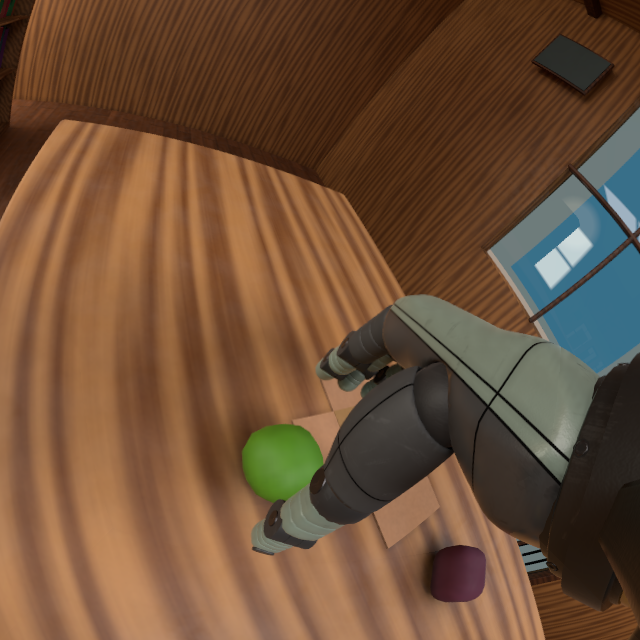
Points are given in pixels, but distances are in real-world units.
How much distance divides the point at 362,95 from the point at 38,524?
3.55 m

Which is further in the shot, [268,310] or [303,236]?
[303,236]

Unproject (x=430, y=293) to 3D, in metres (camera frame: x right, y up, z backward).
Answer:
(0.835, 0.200, -2.217)

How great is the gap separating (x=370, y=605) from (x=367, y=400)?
24.1 centimetres

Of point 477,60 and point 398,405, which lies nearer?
point 398,405

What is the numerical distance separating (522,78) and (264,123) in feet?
7.79

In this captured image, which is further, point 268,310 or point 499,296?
point 499,296

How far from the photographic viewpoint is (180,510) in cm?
16.6

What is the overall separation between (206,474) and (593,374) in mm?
227

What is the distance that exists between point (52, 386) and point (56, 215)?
184 millimetres

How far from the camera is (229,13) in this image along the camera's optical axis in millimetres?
1490

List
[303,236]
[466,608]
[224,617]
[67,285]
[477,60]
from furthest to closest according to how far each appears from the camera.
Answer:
1. [477,60]
2. [303,236]
3. [466,608]
4. [67,285]
5. [224,617]

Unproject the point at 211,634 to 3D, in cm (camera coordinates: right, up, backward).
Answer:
(-7.2, -20.8, -11.7)

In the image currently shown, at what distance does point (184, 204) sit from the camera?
1.118 feet

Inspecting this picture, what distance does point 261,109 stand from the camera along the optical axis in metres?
2.42

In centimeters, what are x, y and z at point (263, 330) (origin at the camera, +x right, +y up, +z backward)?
(-5.7, -1.1, -30.5)

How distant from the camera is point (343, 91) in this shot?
8.185 ft

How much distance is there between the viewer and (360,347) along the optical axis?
0.18m

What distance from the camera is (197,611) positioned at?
0.12 metres

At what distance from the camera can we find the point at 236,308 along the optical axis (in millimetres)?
301

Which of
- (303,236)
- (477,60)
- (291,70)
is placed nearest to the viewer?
(303,236)

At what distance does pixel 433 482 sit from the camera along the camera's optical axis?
0.32 metres

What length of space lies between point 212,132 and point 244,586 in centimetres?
319.5
